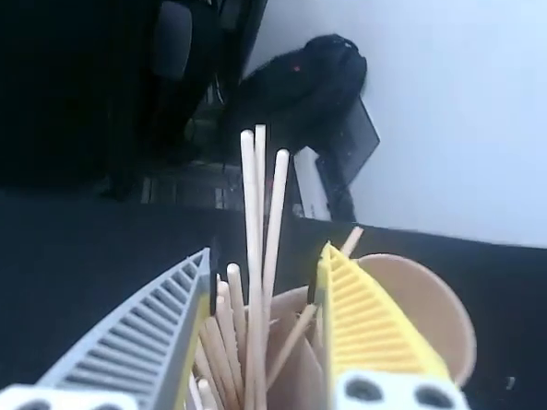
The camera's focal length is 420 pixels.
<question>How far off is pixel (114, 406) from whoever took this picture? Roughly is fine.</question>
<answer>3 inches.</answer>
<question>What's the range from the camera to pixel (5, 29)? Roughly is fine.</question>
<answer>17 inches.</answer>
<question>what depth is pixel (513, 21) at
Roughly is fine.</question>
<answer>27 inches.</answer>
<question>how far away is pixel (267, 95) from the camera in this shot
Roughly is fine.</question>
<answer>47 inches.</answer>
